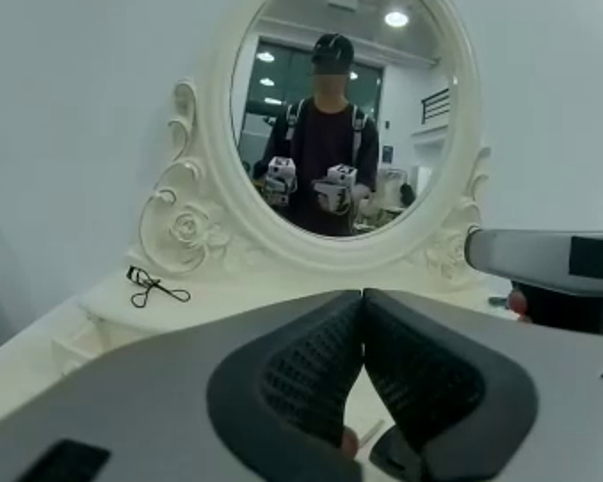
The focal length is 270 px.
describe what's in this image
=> A gripper is over a cream vanity with an ornate oval mirror, which reflects a person in a dark cap holding two white gripper devices.
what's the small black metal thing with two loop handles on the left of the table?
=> It's an eyelash curler.
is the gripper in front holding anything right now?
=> Nothing clearly visible in its grip
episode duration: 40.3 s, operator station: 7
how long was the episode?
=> 40.3 s
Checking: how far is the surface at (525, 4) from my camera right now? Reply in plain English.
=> The surface at (525, 4) sits about 39.0 centimetres away.
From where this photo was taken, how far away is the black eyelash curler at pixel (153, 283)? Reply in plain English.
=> Maybe 41.4 centimetres.
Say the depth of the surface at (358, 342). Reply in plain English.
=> It's 11.2 centimetres away.
